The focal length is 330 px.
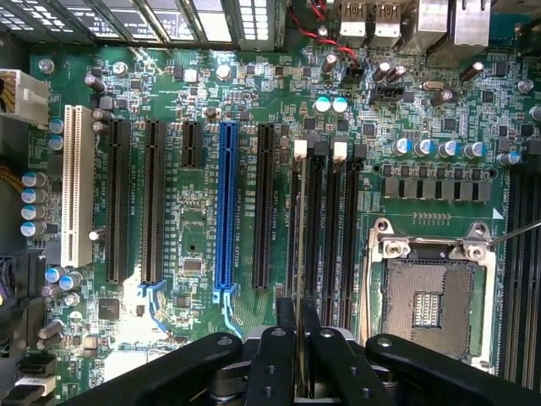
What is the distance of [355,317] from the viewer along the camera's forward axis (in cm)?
18.9

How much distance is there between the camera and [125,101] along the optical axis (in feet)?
0.61

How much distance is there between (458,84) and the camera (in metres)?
0.19

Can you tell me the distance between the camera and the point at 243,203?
0.19 m

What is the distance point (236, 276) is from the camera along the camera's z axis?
0.627 feet

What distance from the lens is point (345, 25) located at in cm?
17.1

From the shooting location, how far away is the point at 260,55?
18.7 cm

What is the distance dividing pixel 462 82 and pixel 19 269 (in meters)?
0.26

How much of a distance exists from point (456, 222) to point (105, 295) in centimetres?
20.7

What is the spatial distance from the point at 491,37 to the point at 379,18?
6.5cm

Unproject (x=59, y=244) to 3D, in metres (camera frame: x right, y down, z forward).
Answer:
(-0.119, 0.021, 0.186)

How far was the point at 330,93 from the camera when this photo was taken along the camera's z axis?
188mm

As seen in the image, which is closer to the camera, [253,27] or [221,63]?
[253,27]

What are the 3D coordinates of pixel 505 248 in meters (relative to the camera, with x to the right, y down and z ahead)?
(0.136, 0.024, 0.190)

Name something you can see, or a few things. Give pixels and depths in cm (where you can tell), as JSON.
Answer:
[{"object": "ram", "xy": [299, 338]}, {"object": "empty processor socket", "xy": [432, 297], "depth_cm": 18.9}]

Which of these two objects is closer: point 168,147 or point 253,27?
point 253,27

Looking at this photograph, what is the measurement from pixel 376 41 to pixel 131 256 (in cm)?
18.1
